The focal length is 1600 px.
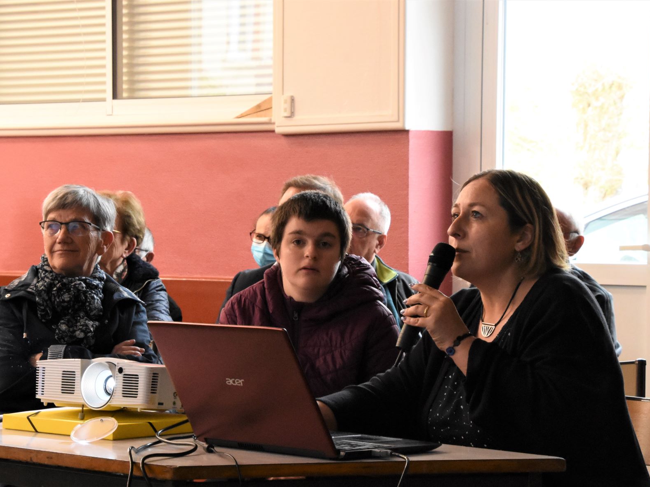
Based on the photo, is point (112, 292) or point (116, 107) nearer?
point (112, 292)

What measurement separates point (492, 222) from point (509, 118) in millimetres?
4036

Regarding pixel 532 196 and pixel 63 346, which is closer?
pixel 532 196

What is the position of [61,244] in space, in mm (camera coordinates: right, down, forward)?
(-889, 3, 5400)

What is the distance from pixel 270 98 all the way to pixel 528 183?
4329 mm

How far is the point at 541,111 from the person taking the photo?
25.3ft

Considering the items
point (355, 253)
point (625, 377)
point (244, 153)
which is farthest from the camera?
point (244, 153)

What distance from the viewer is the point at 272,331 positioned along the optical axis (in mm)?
2656

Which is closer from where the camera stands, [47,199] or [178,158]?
[47,199]

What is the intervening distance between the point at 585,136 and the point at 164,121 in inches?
87.6

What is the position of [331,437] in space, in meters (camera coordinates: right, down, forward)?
(0.01, 0.33, 2.76)

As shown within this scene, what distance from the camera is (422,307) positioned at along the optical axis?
353 centimetres

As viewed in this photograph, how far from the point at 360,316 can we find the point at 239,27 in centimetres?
405

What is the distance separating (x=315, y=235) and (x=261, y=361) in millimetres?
1918

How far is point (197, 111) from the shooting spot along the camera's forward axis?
8446 mm

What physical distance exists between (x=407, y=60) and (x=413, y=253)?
89cm

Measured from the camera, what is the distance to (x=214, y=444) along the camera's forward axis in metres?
3.05

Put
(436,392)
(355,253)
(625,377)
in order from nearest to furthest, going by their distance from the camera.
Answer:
1. (436,392)
2. (625,377)
3. (355,253)

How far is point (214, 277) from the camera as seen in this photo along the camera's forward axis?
8.15m

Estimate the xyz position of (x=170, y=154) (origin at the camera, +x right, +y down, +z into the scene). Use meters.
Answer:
(-0.81, -0.46, 8.38)

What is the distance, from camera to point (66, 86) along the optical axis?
9.12 meters

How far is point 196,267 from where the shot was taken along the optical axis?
27.0ft

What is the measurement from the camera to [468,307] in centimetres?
412
